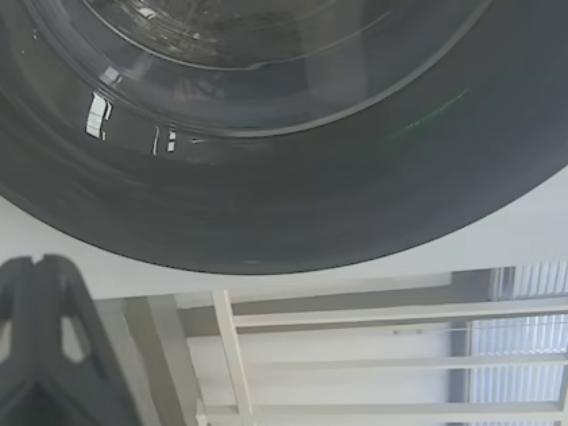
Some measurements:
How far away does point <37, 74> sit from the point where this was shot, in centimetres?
approximately 38.5 centimetres
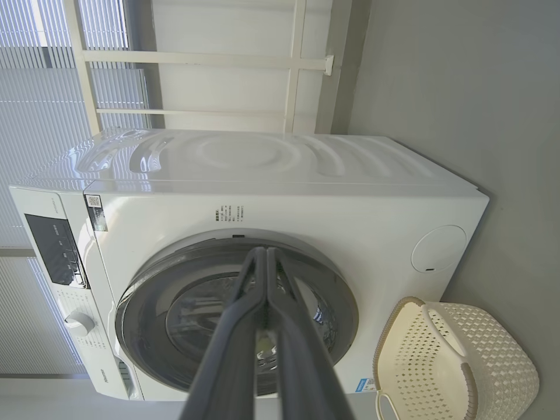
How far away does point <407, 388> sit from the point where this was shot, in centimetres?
approximately 61.4 centimetres
